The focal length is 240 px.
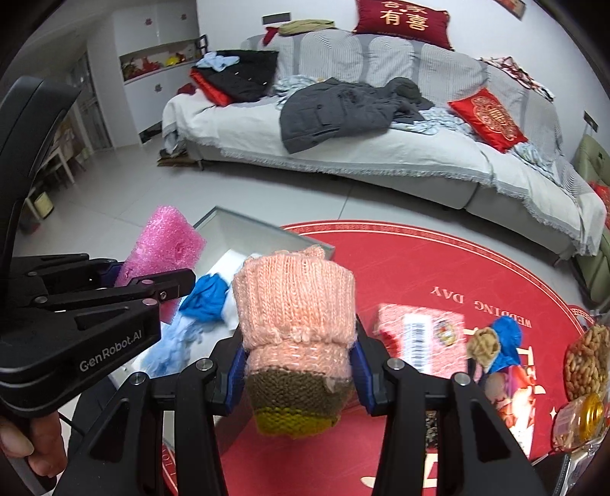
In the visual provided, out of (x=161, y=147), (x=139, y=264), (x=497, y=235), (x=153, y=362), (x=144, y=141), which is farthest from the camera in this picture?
(x=144, y=141)

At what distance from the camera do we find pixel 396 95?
91.8 cm

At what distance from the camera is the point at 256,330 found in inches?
3.32

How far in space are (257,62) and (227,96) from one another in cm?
34.4

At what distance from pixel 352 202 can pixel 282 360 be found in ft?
3.86

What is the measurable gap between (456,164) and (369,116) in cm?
41.0

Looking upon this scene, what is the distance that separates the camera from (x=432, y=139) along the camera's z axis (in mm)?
765

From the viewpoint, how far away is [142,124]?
215.8 cm

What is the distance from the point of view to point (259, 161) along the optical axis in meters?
1.16

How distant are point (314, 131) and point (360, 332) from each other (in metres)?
0.99

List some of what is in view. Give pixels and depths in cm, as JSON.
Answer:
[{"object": "round red rug", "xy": [419, 267], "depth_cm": 36.9}, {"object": "ribbed pink knit glove", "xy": [293, 301], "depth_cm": 8.4}]

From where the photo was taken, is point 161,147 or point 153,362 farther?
point 161,147

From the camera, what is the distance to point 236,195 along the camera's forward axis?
1254mm

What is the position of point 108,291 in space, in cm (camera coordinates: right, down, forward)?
(-8.9, 1.4, 8.2)

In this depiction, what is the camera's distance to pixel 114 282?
0.11 m

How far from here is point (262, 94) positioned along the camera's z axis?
3.906ft

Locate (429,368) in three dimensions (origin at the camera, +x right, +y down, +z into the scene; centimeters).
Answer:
(8.8, 7.3, 12.9)

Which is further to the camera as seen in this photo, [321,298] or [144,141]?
[144,141]
